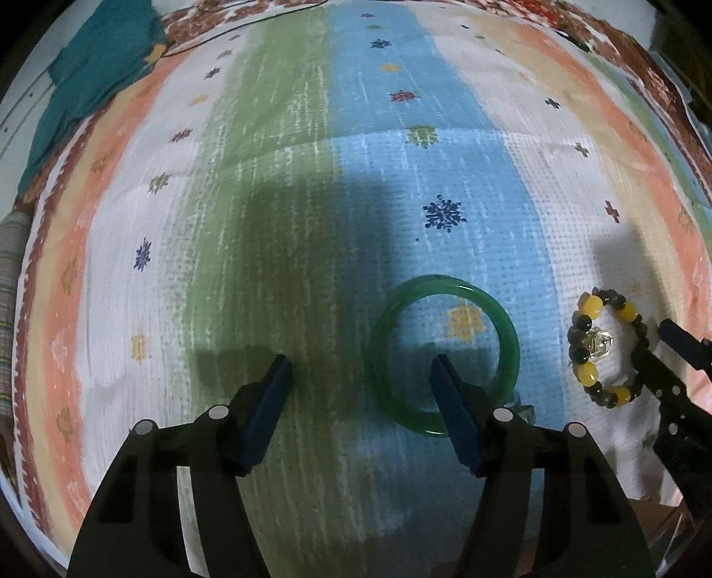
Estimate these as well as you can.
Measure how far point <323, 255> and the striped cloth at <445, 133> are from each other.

116 millimeters

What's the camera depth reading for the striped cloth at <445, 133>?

153 millimeters

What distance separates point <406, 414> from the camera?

112 millimeters

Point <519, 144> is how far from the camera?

149 millimeters

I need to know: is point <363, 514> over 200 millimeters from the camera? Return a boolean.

false

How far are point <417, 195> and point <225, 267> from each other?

110 millimeters

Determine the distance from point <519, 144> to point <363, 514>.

241 millimeters

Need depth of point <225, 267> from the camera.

132 millimeters

